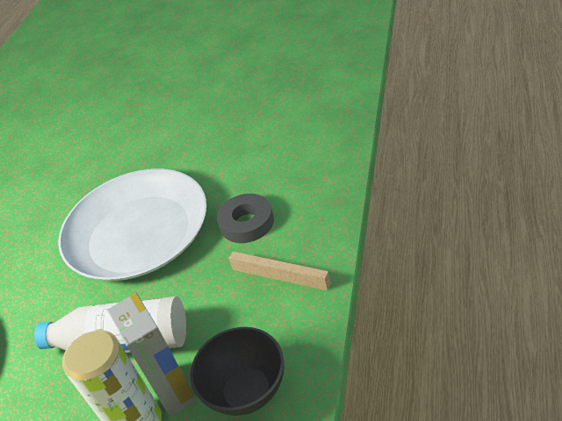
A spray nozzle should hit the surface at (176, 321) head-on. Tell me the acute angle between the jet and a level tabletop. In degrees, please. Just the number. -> 0
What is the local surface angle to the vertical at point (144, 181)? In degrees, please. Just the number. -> 48
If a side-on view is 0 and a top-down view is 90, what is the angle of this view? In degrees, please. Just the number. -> 43
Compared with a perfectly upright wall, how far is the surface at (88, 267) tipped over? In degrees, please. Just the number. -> 57
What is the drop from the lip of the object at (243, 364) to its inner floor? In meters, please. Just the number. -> 0.04
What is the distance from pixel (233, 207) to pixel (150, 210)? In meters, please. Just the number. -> 0.13
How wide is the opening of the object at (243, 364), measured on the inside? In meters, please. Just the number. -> 0.09
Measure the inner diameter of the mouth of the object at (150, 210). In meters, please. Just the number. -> 0.19
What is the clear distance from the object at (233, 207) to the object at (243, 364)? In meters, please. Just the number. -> 0.17
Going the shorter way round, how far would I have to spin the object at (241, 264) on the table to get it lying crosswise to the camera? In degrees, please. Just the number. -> 24
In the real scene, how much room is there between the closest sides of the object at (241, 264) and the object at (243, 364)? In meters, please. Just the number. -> 0.10
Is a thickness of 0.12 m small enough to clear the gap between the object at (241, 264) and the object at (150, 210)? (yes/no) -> No.
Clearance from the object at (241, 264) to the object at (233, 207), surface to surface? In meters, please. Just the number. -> 0.03
